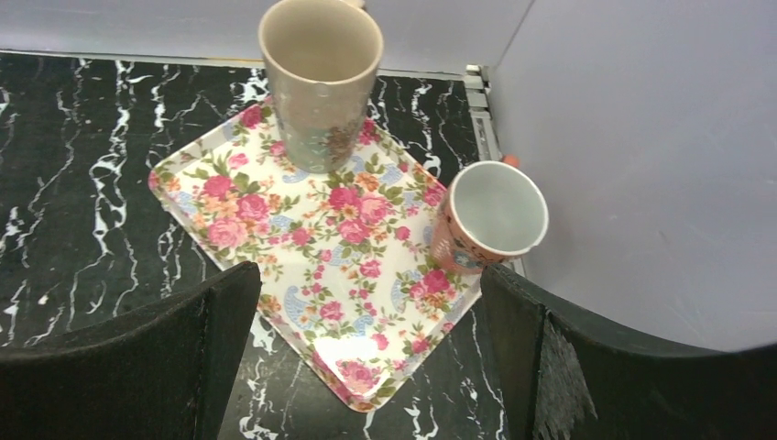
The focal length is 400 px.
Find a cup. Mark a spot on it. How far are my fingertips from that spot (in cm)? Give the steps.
Where the fingertips would meet: at (368, 271), depth ≈ 14.9 cm
Cup: at (319, 34), depth ≈ 32.7 cm
Ahead = object depth - fingertip depth = 32.7 - 14.9 = 17.8 cm
Right of the fingertips ≈ -5.0 cm
Down from the fingertips ≈ -17.4 cm
Straight-line distance = sqrt(ahead^2 + right^2 + down^2) = sqrt(17.8^2 + (-5.0)^2 + (-17.4)^2) = 25.4 cm
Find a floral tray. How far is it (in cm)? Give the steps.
Pixel: (363, 302)
Edge pixels: (232, 118), (437, 343)
Apparent size = sqrt((437 - 232)^2 + (343 - 118)^2) = 304 px
Actual size ≈ 29.7 cm
Distance = focal length * actual size / apparent size = 400 * 29.7 / 304 = 39.1 cm
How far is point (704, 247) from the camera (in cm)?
24.7
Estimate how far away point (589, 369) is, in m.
0.071
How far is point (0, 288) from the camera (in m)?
0.316
